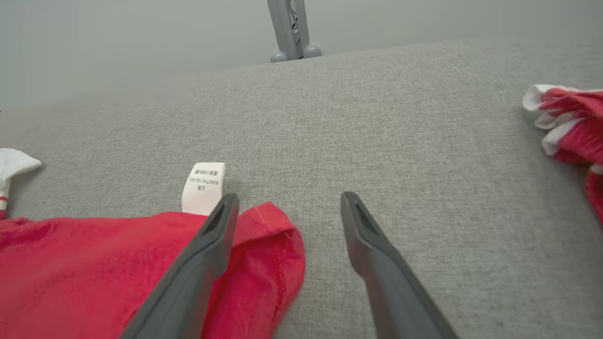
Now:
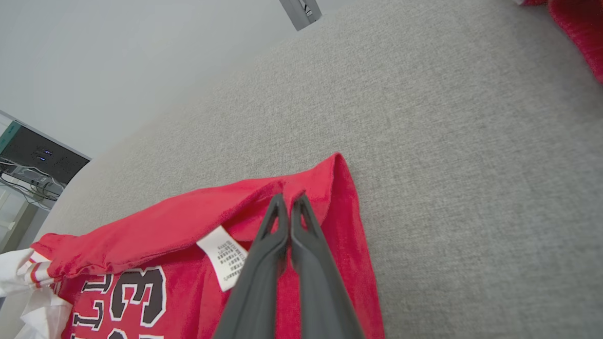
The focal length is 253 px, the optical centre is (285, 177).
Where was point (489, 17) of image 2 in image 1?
[512, 156]
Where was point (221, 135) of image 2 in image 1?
[151, 175]
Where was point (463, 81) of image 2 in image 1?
[479, 239]
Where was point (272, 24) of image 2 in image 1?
[254, 32]
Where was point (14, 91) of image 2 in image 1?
out of view
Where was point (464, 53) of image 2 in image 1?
[482, 194]
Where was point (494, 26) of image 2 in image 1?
[518, 171]
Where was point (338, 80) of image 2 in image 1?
[323, 163]
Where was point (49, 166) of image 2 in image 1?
out of view
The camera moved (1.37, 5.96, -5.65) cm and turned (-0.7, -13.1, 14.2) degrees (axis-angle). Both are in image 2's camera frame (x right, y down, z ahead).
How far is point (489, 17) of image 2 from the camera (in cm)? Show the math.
Same point in image 1: (512, 156)
Lens distortion: too large to triangulate
Depth ~ 16.5 cm
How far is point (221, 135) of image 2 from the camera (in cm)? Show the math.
Same point in image 1: (151, 175)
Lens distortion: small
Corrected for the turn = (151, 175) rotated by (0.7, 13.1, -14.2) degrees = (220, 196)
Shift in y = 196 - 135 = 61 px
Pixels from centre = 196 - 177 = 19 px
Depth = (focal length * move down - pixels from centre * move ahead) / shift = (253 * 5.96 - 19 * (-5.65)) / 61 = (1507.88 - (-107.35)) / 61 = 1615.23 / 61 = 26.5 cm
